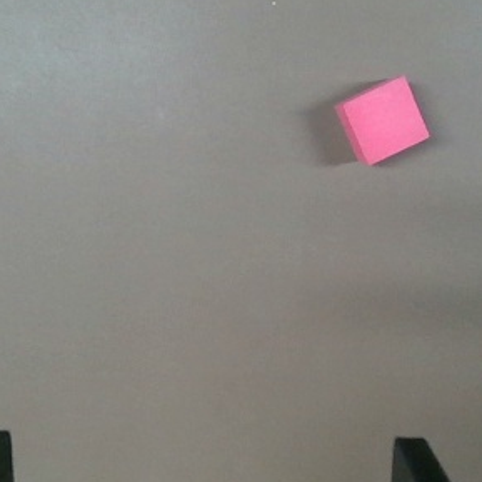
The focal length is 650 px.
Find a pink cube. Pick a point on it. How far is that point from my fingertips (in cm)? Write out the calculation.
Where the fingertips would meet: pixel (203, 473), depth: about 16.4 cm
Pink cube: pixel (381, 117), depth: about 56.8 cm
Forward = object depth - fingertip depth = 56.8 - 16.4 = 40.4 cm
Right of the fingertips: about 13.1 cm
Down from the fingertips: about -16.0 cm
Distance = sqrt(forward^2 + right^2 + down^2) = sqrt(40.4^2 + 13.1^2 + (-16.0)^2) = 45.4 cm
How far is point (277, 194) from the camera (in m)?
0.641
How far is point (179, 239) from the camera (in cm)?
65.2
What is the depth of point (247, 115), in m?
0.628
